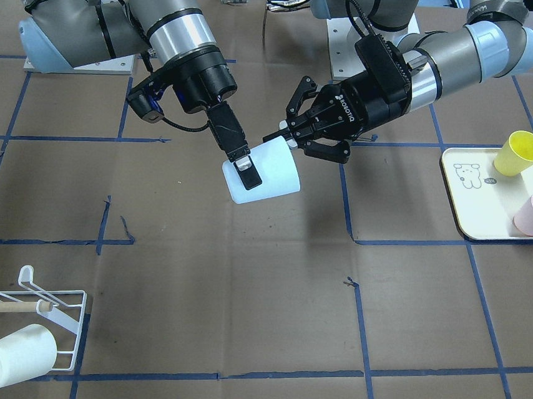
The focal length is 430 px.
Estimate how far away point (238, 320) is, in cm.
78.1
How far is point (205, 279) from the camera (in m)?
0.814
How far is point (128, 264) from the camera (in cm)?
82.7
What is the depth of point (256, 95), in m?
1.042
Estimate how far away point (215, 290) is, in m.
0.804
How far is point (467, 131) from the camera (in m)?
1.021
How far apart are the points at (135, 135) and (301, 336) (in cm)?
55.4
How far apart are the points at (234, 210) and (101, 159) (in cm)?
31.3
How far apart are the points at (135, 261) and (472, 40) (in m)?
0.668
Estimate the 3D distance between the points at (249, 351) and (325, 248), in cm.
24.2
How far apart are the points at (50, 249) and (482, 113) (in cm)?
100.0
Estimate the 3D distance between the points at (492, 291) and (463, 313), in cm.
7.7
